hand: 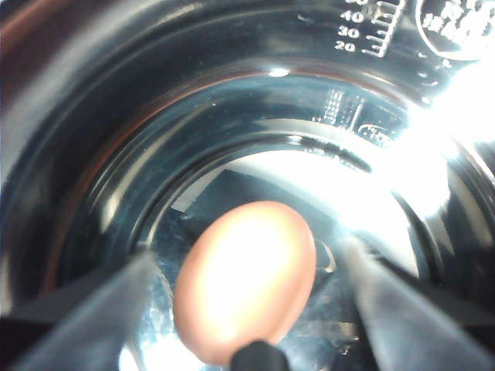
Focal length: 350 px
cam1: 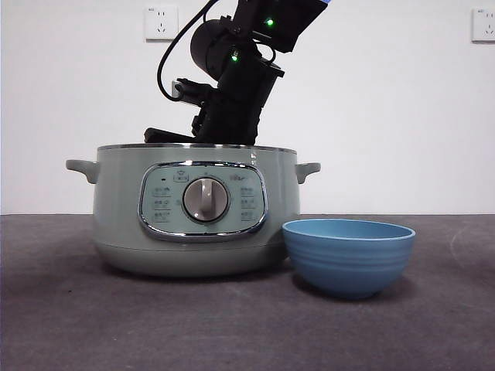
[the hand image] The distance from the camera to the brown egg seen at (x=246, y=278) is 101mm.
